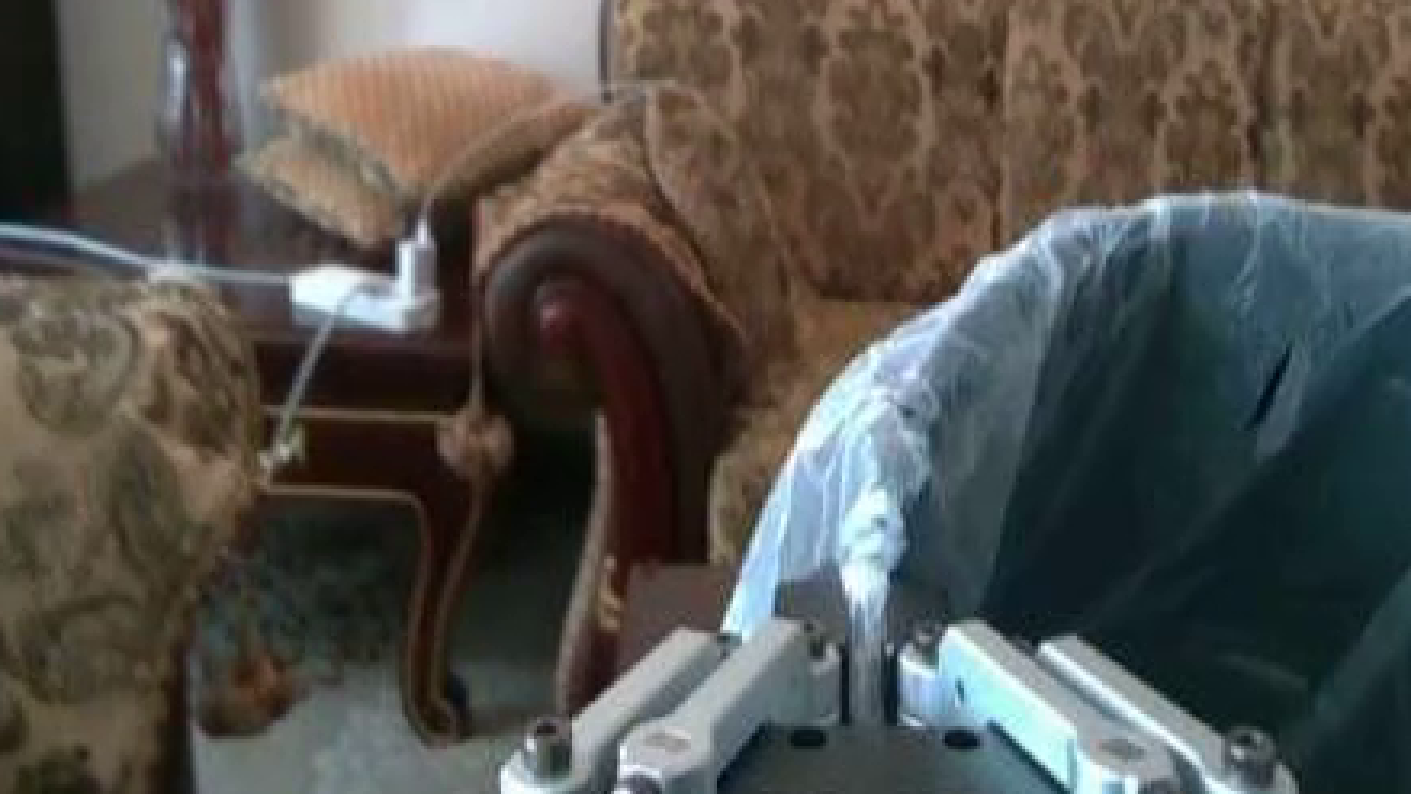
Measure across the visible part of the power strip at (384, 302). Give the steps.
Real size ≈ 23.0 cm
Edges: (290, 283), (438, 313)
Apparent size = √((438 − 290)² + (313 − 283)²) = 151 px
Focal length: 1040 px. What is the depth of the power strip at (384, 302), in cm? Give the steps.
Distance from the camera = focal length × real size ÷ apparent size = 1040 × 23.0 ÷ 151 = 158.4 cm
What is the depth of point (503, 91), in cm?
191.4
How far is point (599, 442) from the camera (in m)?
1.460
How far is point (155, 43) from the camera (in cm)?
218.0
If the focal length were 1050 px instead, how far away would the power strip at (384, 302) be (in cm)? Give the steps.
Distance from the camera = focal length × real size ÷ apparent size = 1050 × 23.0 ÷ 151 = 159.9 cm
